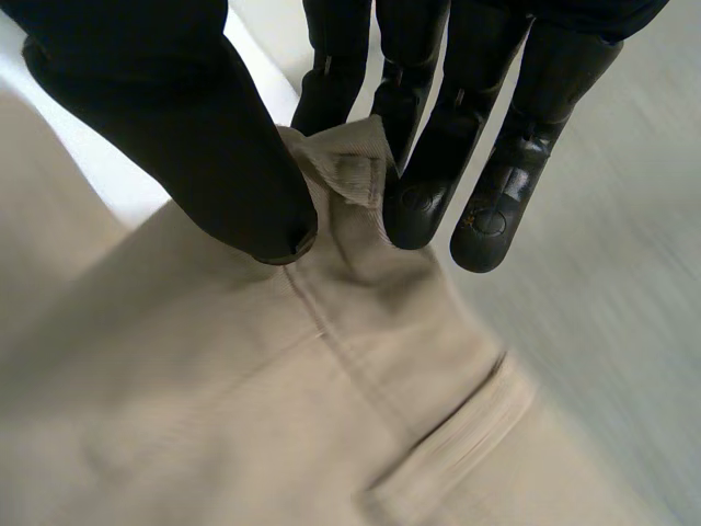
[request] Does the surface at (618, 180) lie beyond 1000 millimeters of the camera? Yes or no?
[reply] no
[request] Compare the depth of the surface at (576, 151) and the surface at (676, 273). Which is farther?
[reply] For the surface at (576, 151) versus the surface at (676, 273), the deeper object is the surface at (576, 151).
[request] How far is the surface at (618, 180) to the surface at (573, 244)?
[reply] The distance separating the surface at (618, 180) and the surface at (573, 244) is roughly 106 millimeters.
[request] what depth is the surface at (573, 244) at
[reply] In this image, the depth of the surface at (573, 244) is roughly 591 millimeters.
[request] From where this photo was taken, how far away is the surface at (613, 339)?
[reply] Looking through the camera, the surface at (613, 339) is about 548 millimeters away.
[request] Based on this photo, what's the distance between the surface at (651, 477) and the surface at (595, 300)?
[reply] The distance separating the surface at (651, 477) and the surface at (595, 300) is roughly 215 millimeters.
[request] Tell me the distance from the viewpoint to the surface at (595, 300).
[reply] In camera coordinates, the surface at (595, 300) has a depth of 564 millimeters.
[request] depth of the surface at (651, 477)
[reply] The distance between the lens and the surface at (651, 477) is 509 millimeters.
